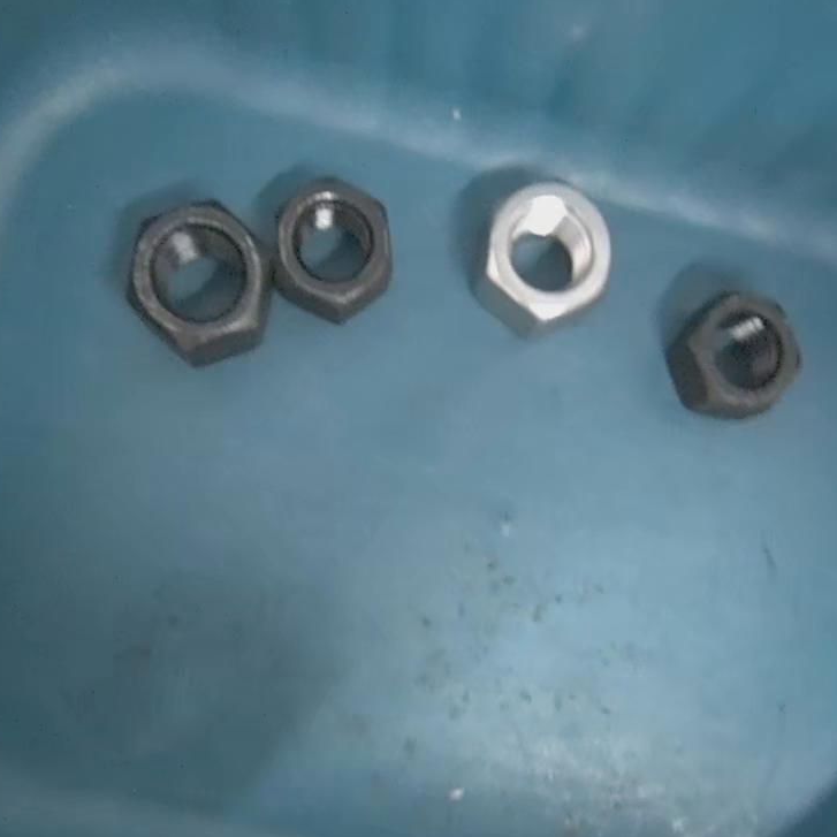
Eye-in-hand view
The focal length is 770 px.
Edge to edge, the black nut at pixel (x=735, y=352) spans two centimetres.
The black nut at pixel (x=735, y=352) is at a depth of fifteen centimetres.
